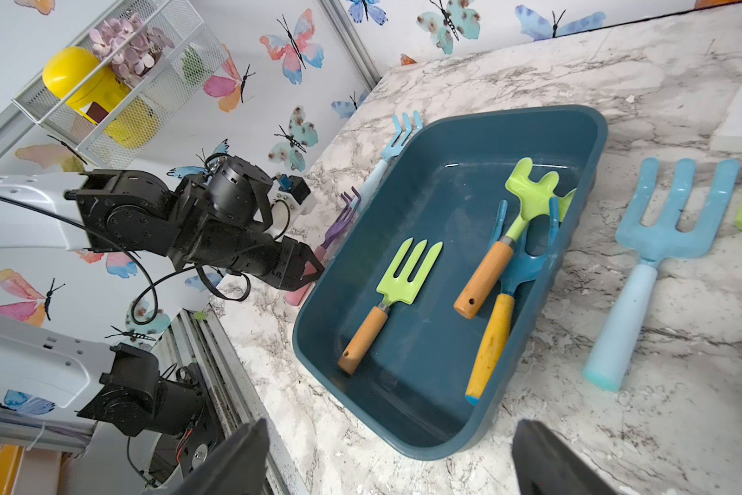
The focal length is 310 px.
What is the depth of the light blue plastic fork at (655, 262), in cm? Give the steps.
Actual size ≈ 20.4 cm
Edges: (608, 390), (693, 161)
Size in pixels = √((693 - 608)² + (390 - 161)²) = 244 px
Distance from the camera = focal length · actual size / size in pixels = 310 · 20.4 / 244 = 25.9 cm
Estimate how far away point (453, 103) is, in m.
0.565
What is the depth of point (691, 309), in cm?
24.3
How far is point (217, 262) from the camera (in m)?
0.354
